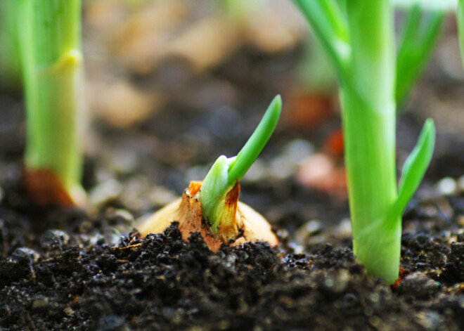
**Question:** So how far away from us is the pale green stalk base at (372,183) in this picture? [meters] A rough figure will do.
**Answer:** Approx. 0.18m

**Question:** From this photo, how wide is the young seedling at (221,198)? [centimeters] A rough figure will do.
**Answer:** Approx. 3cm

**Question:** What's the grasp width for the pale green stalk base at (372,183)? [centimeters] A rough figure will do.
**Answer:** Approx. 1cm

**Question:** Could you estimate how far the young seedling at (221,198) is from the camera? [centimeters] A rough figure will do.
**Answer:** Approx. 19cm

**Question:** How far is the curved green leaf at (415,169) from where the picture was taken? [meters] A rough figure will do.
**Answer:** Approx. 0.17m

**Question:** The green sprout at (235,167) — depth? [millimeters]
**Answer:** Approx. 183mm

